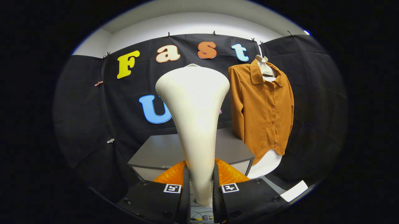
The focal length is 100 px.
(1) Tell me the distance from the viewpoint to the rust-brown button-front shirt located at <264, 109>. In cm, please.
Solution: It's 44.3 centimeters away.
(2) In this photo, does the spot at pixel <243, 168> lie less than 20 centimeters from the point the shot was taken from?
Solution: no
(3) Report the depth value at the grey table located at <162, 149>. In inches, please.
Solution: Looks like 17.4 inches.
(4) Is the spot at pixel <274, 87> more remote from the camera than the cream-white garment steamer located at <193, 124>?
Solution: yes
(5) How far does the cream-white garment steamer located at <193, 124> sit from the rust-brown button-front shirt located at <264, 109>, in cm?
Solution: My estimate is 47.3 centimeters.
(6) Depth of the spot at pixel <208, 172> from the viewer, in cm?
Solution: Its depth is about 10.1 centimeters.
